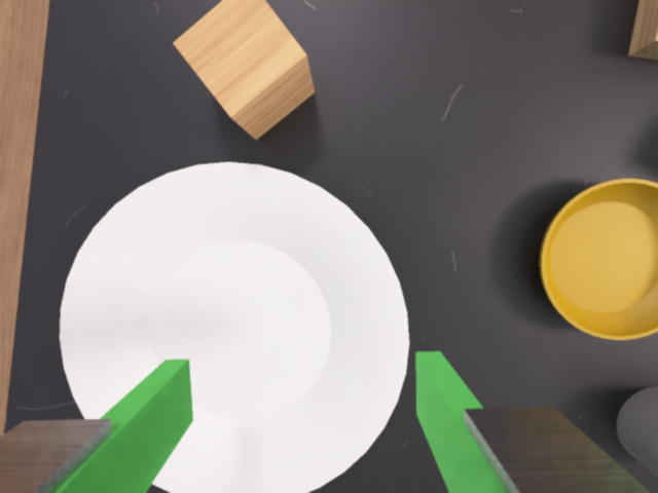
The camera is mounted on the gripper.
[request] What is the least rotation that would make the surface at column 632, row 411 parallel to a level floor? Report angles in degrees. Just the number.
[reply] 90
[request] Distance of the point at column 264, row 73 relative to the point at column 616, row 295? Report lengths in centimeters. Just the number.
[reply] 17.1
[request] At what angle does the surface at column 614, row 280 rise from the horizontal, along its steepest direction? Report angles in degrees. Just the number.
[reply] 0
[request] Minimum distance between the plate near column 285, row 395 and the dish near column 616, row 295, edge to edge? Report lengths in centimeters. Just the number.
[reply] 5.7
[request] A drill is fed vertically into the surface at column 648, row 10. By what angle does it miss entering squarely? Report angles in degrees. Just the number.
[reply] 90
